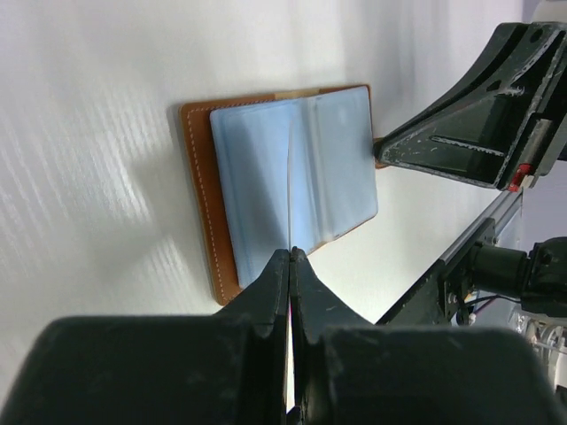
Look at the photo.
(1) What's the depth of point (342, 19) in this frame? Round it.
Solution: 9in
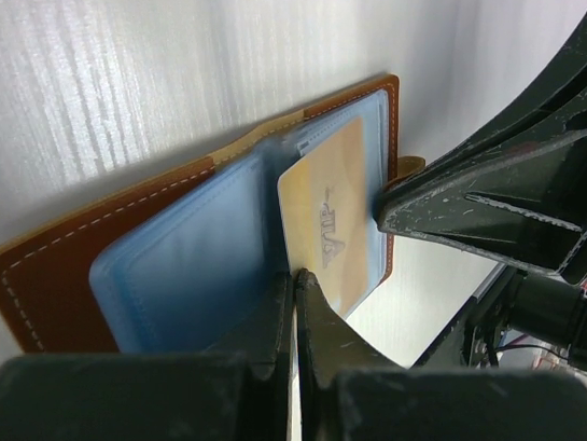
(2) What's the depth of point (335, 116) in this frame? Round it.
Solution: 6in
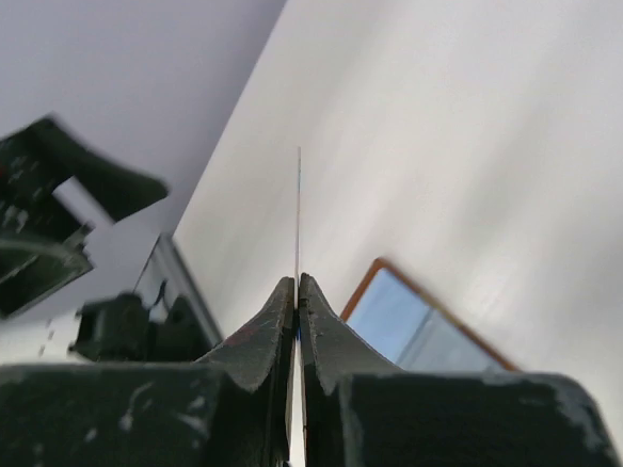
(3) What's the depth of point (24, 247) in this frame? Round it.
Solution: 10in
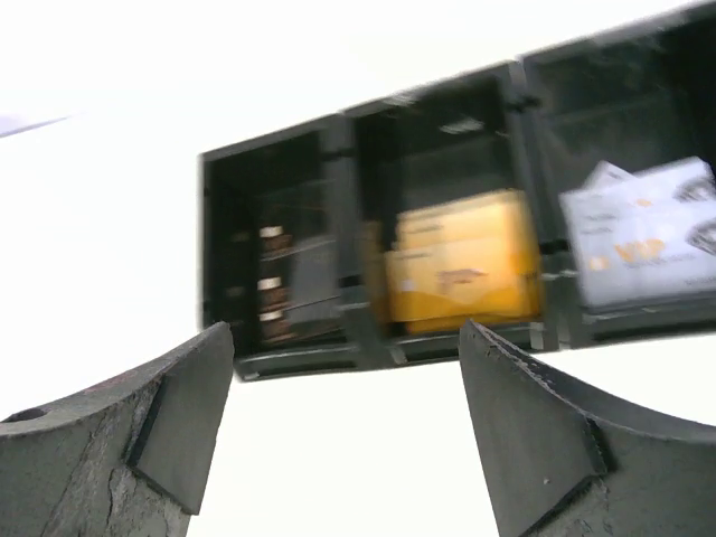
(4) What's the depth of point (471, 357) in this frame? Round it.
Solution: 5in
